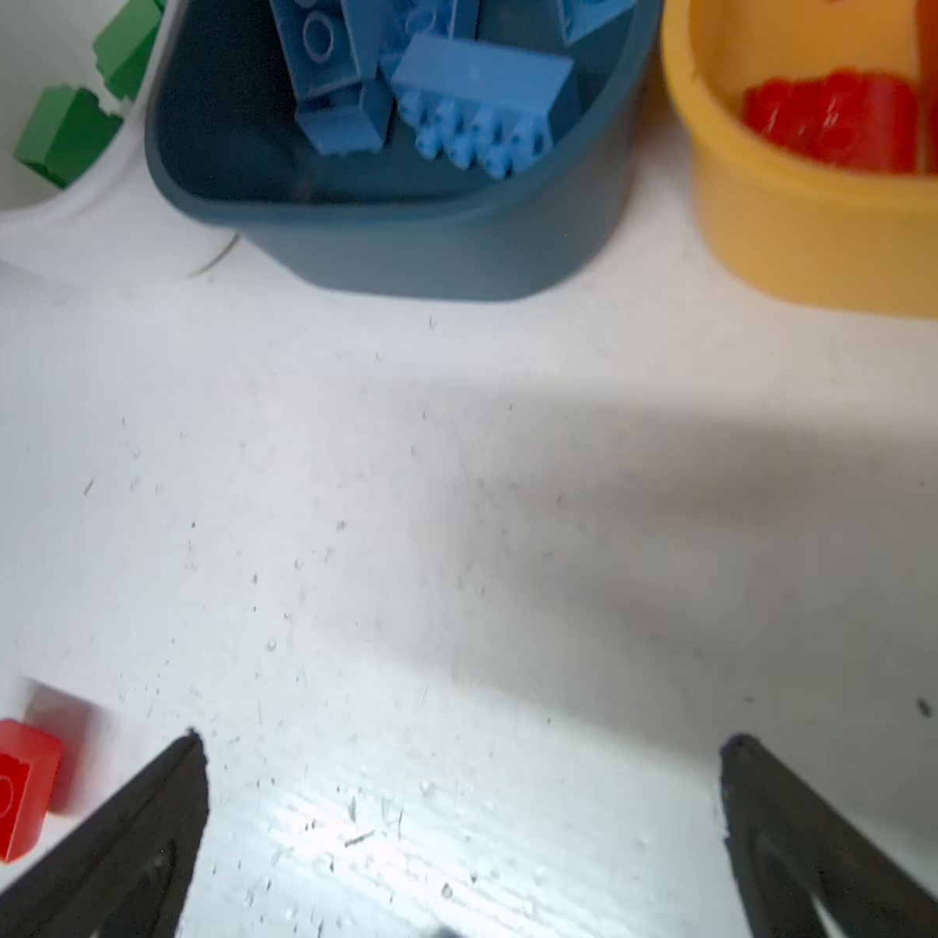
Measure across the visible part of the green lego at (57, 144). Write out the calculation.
Real span: about 4.6 cm
Edge pixels: (38, 174), (92, 92)
Span in the image = sqrt((92 - 38)^2 + (174 - 92)^2) = 98 px
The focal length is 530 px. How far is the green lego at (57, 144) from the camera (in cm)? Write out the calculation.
Distance from the camera = focal length * real span / span in the image = 530 * 4.6 / 98 = 24.9 cm
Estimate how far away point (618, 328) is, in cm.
17.6
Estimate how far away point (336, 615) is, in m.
0.188
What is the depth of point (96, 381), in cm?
25.7
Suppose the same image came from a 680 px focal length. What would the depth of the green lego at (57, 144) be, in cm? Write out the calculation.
Distance from the camera = focal length * real span / span in the image = 680 * 4.6 / 98 = 31.9 cm
